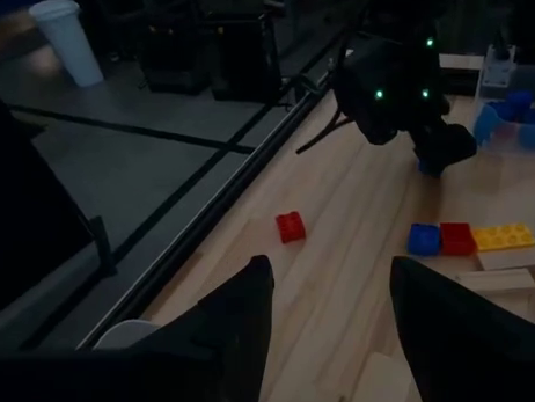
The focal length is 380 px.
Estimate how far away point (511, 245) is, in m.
0.41
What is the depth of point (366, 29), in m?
0.41
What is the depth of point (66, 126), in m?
2.70
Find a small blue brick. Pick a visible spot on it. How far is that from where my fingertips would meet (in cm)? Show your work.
Where the fingertips would meet: pixel (337, 277), depth ≈ 11.0 cm
Small blue brick: pixel (424, 232), depth ≈ 43.3 cm
Ahead = object depth - fingertip depth = 43.3 - 11.0 = 32.3 cm
Right of the fingertips ≈ 13.1 cm
Down from the fingertips ≈ 0.5 cm
Distance = √(ahead² + right² + down²) = √(32.3² + 13.1² + 0.5²) = 34.9 cm
